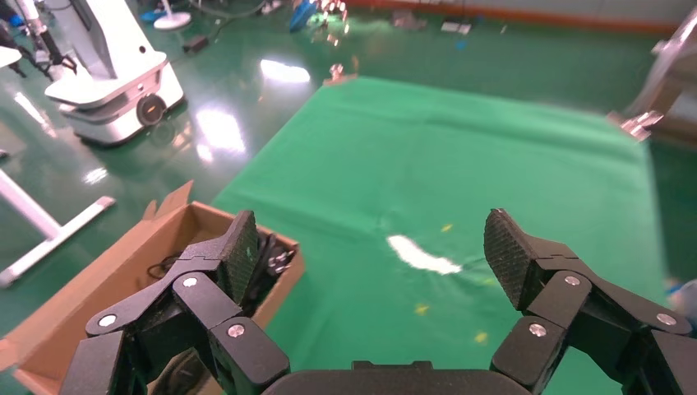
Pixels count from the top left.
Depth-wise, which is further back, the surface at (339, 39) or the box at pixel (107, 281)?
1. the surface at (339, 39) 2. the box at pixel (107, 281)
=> 1.
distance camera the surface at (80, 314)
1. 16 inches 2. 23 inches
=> 1.
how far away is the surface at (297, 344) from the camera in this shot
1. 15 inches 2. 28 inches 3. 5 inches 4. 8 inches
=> 1.
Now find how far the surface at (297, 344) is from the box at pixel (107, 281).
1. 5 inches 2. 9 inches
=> 2.
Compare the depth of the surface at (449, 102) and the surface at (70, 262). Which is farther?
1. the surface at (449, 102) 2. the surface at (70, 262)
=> 2.
